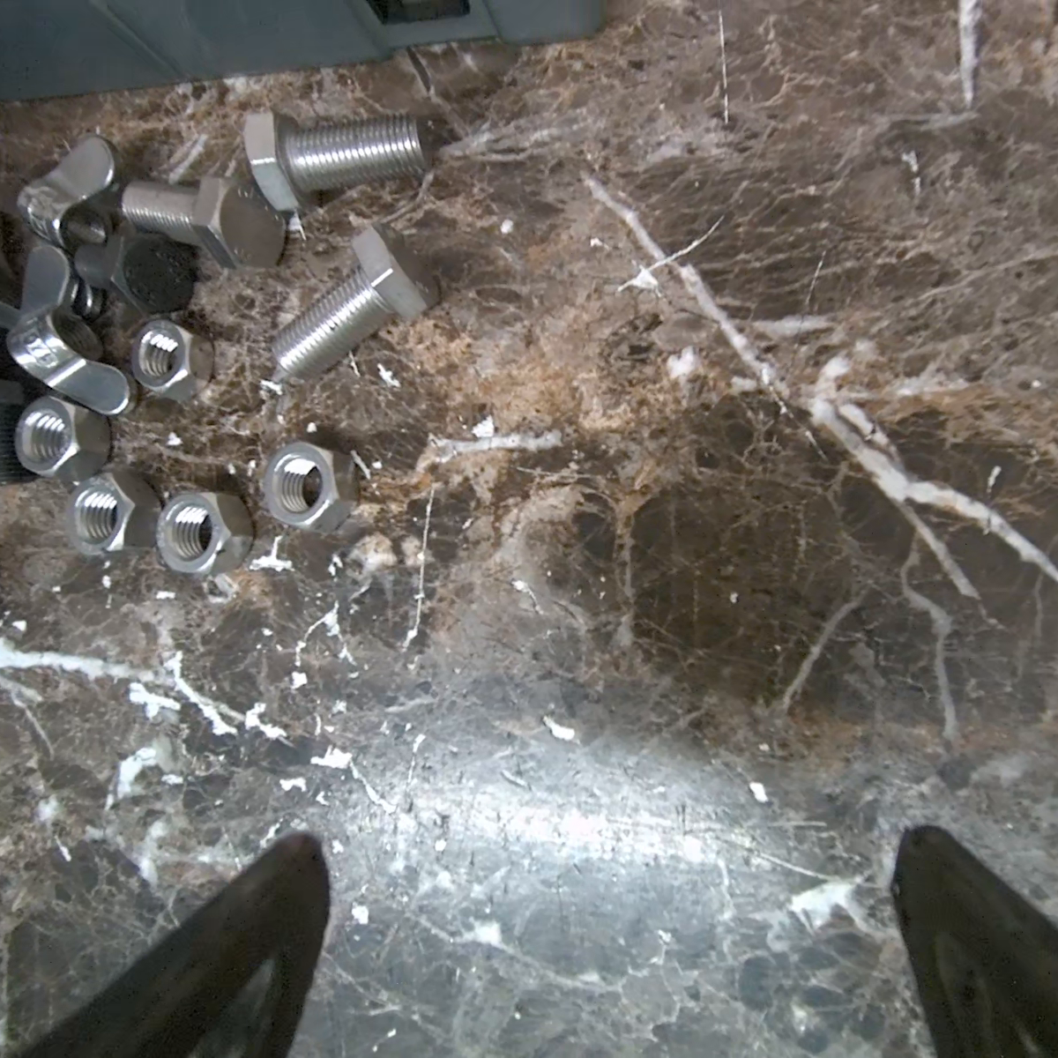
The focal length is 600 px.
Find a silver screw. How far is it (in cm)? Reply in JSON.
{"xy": [335, 156], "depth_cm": 17.8}
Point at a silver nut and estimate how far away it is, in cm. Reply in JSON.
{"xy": [205, 534], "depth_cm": 19.9}
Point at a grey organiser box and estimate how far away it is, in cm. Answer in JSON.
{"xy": [100, 49], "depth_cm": 18.9}
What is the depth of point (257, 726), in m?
0.191
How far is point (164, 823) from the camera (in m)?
0.195
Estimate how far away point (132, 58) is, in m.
0.193
